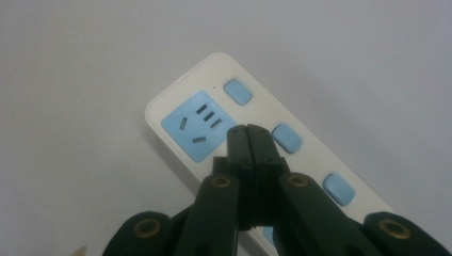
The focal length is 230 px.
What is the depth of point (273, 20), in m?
0.204
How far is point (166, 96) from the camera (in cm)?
14.4
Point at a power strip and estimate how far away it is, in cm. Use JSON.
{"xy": [256, 112], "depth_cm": 14.6}
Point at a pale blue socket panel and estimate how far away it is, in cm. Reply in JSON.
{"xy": [197, 125], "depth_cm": 14.0}
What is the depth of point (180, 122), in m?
0.139
